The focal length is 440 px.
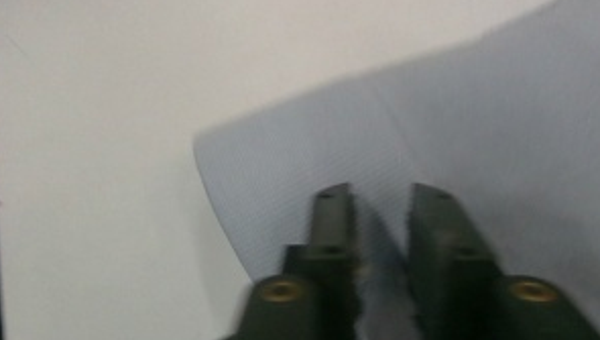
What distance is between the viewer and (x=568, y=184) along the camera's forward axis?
0.392 feet

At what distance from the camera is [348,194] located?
0.325ft

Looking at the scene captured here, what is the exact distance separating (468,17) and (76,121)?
18.0 centimetres

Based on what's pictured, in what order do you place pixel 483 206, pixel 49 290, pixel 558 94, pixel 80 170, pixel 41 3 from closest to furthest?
pixel 483 206
pixel 558 94
pixel 49 290
pixel 80 170
pixel 41 3

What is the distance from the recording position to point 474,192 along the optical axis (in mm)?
123

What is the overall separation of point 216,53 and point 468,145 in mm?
128

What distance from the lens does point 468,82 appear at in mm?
152

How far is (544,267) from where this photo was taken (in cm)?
11.1

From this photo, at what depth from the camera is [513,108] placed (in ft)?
0.464

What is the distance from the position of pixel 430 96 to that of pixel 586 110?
50 millimetres

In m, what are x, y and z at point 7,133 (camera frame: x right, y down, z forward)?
(-0.128, -0.016, 0.207)

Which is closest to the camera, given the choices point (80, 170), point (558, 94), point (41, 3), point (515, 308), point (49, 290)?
point (515, 308)

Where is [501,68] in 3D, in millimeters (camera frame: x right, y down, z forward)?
(73, -37, 157)

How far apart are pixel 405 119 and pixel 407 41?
7.5 centimetres

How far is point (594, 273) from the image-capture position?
10.6 centimetres

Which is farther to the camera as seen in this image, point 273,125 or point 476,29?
point 476,29

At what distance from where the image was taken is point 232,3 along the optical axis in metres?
0.227

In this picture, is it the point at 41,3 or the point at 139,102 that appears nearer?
the point at 139,102

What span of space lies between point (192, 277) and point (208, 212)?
25 mm

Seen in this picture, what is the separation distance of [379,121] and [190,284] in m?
0.086

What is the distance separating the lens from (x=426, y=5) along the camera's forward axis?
0.206m

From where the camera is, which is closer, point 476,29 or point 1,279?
point 1,279

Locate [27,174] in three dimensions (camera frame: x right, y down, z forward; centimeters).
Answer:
(-11.3, 0.2, 19.4)
